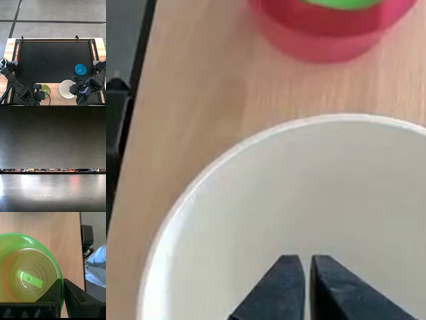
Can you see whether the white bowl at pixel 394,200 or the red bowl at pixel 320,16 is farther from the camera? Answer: red bowl
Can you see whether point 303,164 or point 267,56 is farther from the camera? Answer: point 267,56
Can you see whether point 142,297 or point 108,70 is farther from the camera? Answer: point 108,70
